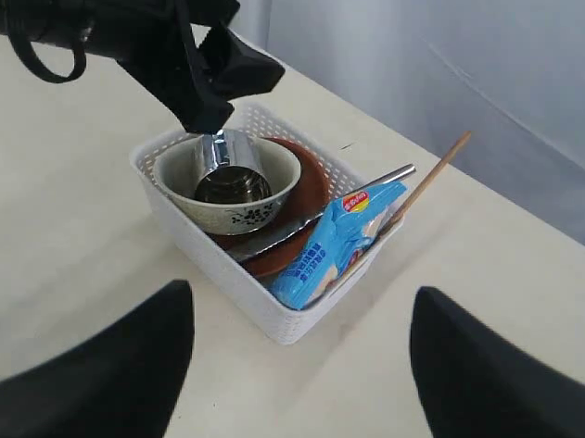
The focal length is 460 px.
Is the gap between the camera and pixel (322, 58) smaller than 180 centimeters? yes
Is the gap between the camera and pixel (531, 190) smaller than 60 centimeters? no
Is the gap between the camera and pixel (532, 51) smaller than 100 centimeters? yes
